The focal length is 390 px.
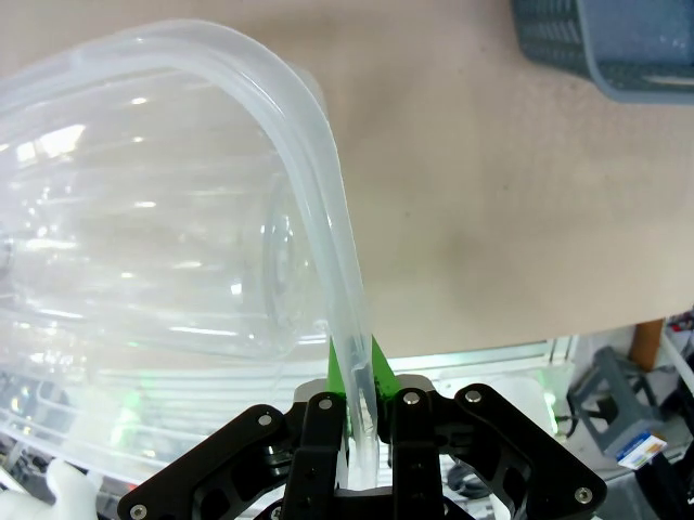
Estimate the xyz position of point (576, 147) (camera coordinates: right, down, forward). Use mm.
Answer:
(193, -101, 283)

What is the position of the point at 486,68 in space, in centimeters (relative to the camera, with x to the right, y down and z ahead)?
(10.5, -15.1, 25.9)

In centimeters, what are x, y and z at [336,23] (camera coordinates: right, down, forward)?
(-0.8, -17.9, 25.0)

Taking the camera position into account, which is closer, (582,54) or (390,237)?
(582,54)

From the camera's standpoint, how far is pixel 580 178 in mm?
296

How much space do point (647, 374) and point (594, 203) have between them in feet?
5.942

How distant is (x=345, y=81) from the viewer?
272mm

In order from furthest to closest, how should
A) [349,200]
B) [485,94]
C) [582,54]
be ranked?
[349,200] > [485,94] > [582,54]

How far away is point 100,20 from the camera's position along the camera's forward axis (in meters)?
0.243

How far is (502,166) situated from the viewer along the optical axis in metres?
0.298

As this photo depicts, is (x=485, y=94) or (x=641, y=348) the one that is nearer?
(x=485, y=94)

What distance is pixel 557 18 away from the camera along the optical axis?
17.4cm

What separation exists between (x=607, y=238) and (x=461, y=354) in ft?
0.654

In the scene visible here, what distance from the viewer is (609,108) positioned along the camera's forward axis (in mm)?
262

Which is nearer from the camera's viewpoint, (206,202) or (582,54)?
(582,54)

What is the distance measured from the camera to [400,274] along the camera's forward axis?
354 millimetres

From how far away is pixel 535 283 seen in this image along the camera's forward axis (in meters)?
0.352

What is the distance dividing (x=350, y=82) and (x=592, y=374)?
5.954 feet

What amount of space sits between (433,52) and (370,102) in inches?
2.43

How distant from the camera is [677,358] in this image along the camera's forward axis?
4.193 ft

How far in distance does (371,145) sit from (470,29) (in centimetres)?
12.0

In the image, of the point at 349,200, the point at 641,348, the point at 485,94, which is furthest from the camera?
the point at 641,348

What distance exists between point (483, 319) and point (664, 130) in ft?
0.861
